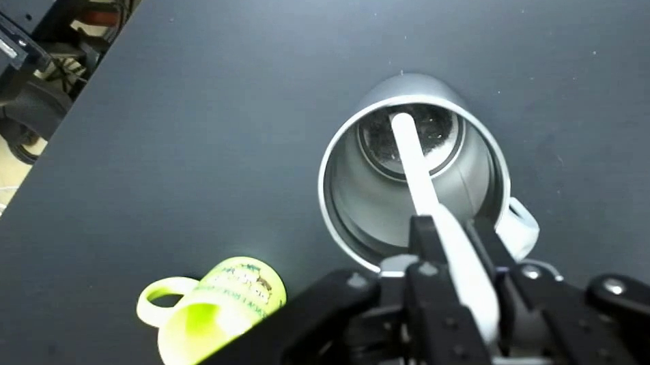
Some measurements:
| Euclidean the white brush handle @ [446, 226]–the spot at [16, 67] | 431 millimetres |
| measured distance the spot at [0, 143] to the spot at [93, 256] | 1074 millimetres |
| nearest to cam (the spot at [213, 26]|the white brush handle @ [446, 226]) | The white brush handle @ [446, 226] |
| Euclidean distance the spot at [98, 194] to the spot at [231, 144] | 147 millimetres |
